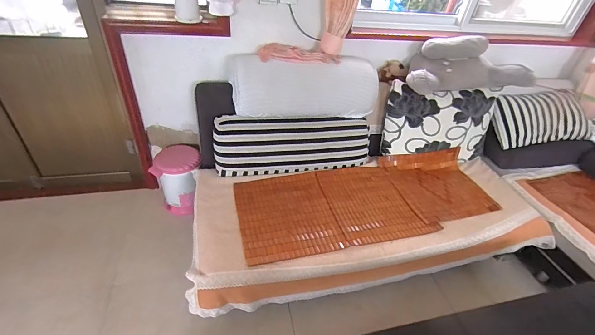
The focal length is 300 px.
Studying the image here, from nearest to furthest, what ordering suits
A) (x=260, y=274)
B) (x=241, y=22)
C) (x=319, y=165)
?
1. (x=260, y=274)
2. (x=241, y=22)
3. (x=319, y=165)

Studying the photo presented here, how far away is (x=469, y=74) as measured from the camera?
5.468 feet

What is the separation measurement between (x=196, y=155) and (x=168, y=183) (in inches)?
8.32

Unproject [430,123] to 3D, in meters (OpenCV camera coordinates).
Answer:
(0.704, -0.235, 1.597)

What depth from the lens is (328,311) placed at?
1374 mm

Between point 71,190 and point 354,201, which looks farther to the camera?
point 71,190

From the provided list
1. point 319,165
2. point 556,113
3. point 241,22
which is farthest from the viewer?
point 556,113

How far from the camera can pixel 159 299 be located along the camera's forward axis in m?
1.316

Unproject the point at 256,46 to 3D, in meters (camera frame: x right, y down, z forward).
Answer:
(-0.206, -0.597, 1.493)

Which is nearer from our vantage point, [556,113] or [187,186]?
[187,186]

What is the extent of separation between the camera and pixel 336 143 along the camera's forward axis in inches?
63.46

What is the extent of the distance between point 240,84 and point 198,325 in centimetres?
104.6

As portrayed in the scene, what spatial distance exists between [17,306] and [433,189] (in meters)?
1.952

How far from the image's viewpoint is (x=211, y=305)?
1125 millimetres

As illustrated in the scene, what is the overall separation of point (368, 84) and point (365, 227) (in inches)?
28.94

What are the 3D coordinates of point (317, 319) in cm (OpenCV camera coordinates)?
(8.8, 67.8, 134.6)

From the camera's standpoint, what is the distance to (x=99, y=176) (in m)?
1.947

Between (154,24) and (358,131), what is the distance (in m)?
1.100

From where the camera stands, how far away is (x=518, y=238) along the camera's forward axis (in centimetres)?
142.0

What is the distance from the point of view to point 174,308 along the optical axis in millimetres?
1285

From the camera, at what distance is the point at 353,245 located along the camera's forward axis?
4.143ft

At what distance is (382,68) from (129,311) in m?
1.737
